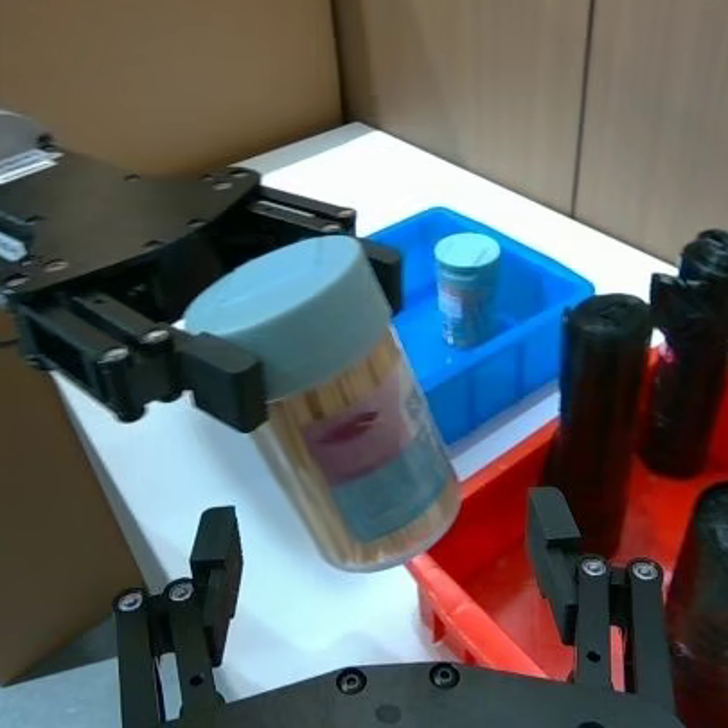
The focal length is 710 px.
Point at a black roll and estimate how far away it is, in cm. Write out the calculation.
Location: (608, 328)
Endpoints: (561, 418), (634, 428)
Apparent size = √((634 − 561)² + (428 − 418)²) = 74 px
Physical size ≈ 3.5 cm
Depth = focal length × physical size / apparent size = 710 × 3.5 / 74 = 33.6 cm
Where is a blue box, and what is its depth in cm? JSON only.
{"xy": [471, 385], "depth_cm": 47.2}
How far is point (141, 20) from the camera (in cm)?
76.1
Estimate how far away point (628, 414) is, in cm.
34.3
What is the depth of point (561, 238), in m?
0.698
